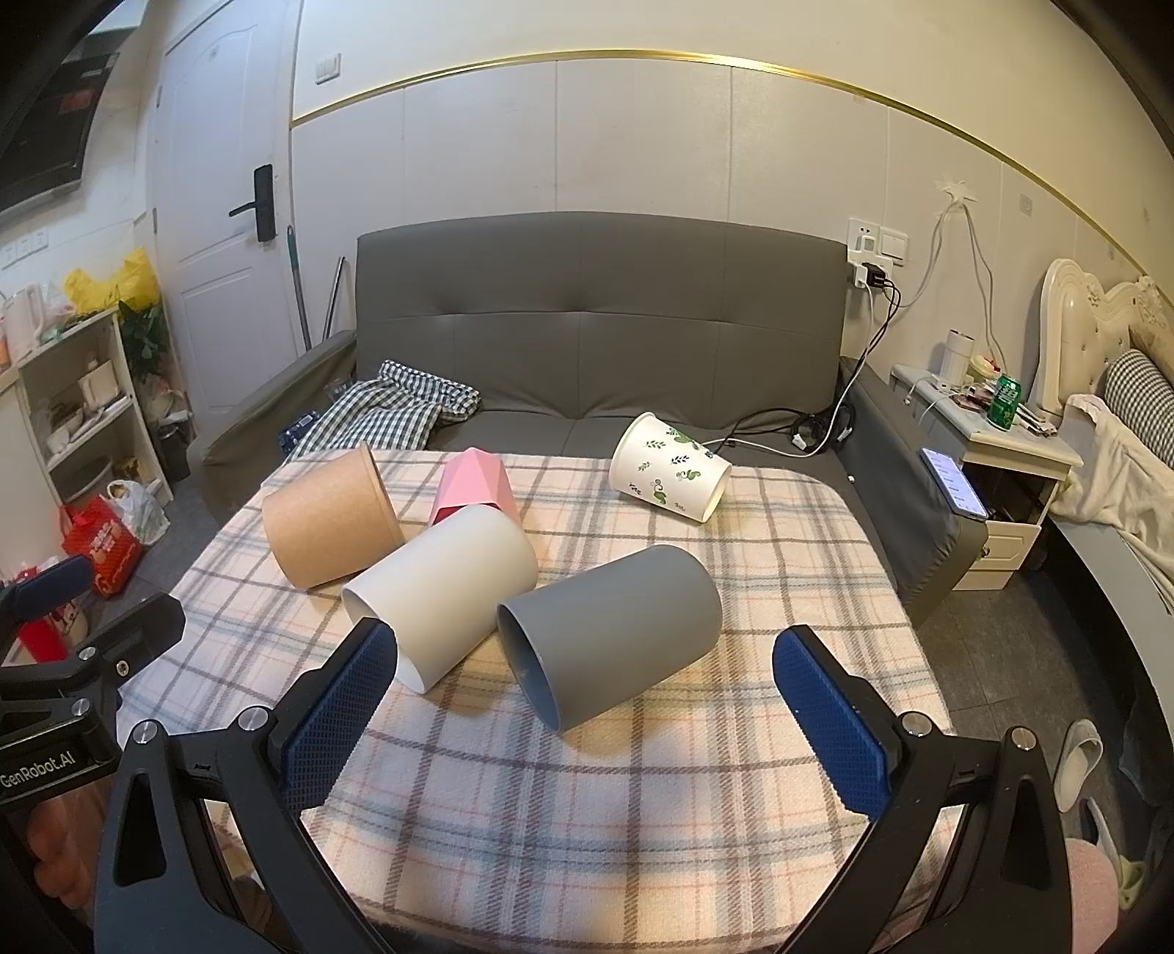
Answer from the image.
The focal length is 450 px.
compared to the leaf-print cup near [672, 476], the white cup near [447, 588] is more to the left in this shot.
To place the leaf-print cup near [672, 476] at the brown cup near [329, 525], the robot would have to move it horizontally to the left in the image.
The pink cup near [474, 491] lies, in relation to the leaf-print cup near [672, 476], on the left side of it in the image.
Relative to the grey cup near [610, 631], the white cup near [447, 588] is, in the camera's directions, 80 mm left, 13 mm up and 25 mm forward.
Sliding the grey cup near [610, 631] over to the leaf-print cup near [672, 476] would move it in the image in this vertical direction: up.
